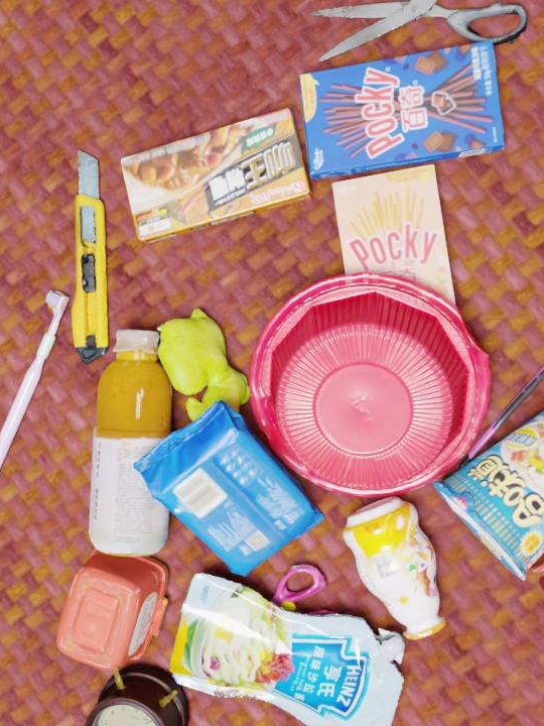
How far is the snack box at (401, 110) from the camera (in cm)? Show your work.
Endpoints: (304, 126), (499, 95)
Real size ≈ 16.2 cm
Apparent size = √((499 - 304)² + (126 - 95)²) = 197 px
Focal length ≈ 920 px
Depth = focal length · real size / apparent size = 920 · 16.2 / 197 = 75.7 cm
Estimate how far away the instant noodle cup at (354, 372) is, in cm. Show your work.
Endpoints: (249, 384), (491, 384)
Real size ≈ 19.1 cm
Apparent size = 491 - 249 = 242 px
Depth = focal length · real size / apparent size = 920 · 19.1 / 242 = 72.6 cm
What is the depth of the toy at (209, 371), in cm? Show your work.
Endpoints: (190, 314), (238, 408)
Real size ≈ 8.9 cm
Apparent size = √((238 - 190)² + (408 - 314)²) = 106 px
Depth = focal length · real size / apparent size = 920 · 8.9 / 106 = 77.2 cm
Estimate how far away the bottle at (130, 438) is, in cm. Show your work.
Endpoints: (134, 329), (127, 556)
Real size ≈ 19.3 cm
Apparent size = √((134 - 127)² + (556 - 329)²) = 227 px
Depth = focal length · real size / apparent size = 920 · 19.3 / 227 = 78.2 cm
